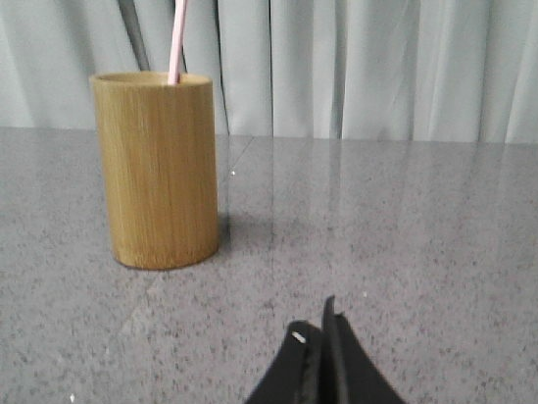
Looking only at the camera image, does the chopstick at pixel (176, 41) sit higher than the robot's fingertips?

yes

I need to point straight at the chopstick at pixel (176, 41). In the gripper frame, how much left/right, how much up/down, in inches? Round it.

left: 4 in and up: 3 in

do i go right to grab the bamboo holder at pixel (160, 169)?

no

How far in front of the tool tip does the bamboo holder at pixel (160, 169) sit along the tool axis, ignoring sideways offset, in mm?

around 219 mm

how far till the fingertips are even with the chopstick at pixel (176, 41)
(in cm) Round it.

around 28 cm

